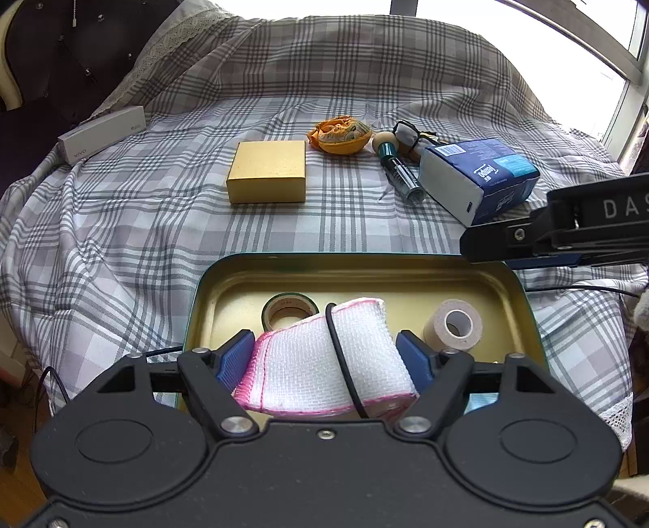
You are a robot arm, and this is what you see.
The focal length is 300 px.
Input: What is the distance between the camera and the spot at column 173, row 83? Give it in millimeters.
Output: around 498 millimetres
Input: Check whether the spot at column 271, row 185 lies at a greater depth than the spot at column 453, row 70. Reply YES or NO.
Output: NO
Input: Would you say the spot at column 297, row 210 sits under 250 millimetres away from the camera? Reply YES or NO.
Output: NO
Input: Depth of the spot at column 185, row 252 from the viewer? Give it in millimeters.
Output: around 287 millimetres
